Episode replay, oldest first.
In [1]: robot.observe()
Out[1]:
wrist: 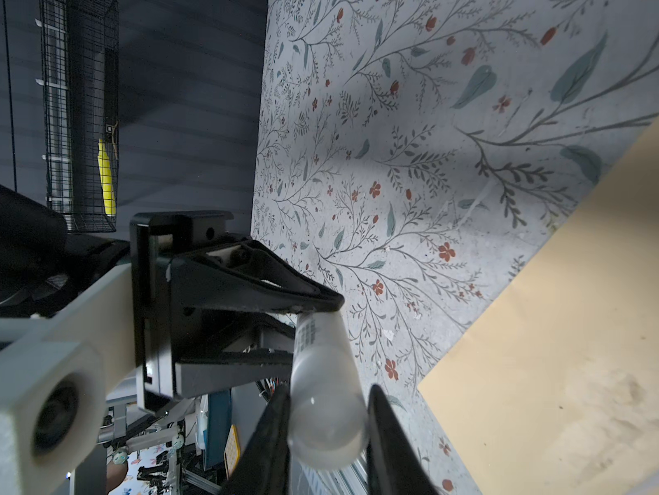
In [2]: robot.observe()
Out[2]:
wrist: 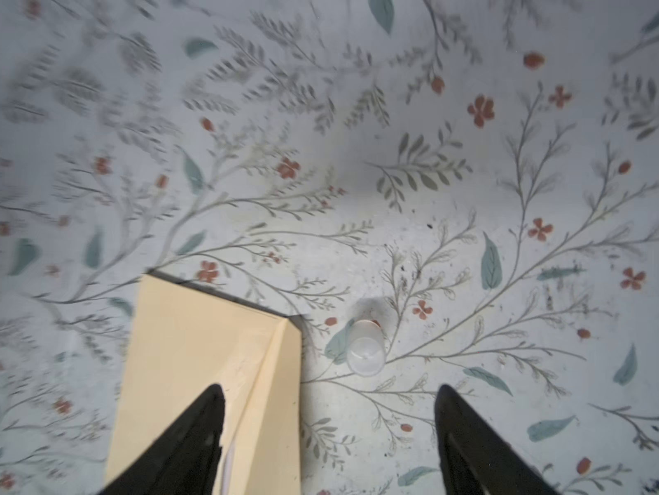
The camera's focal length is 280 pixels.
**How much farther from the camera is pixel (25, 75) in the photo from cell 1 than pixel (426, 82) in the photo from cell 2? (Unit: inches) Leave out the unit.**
12.8

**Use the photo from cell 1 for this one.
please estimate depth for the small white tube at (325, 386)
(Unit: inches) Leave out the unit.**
3.3

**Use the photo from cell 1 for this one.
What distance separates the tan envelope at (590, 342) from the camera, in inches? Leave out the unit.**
5.7

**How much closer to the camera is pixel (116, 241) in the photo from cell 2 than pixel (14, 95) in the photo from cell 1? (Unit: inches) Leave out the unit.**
11.5

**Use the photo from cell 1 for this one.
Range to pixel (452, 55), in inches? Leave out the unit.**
8.5

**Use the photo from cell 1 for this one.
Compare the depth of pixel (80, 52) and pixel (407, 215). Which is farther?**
pixel (80, 52)

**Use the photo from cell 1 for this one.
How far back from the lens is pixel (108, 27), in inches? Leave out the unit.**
20.6

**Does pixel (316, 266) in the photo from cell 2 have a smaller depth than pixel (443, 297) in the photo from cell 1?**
yes

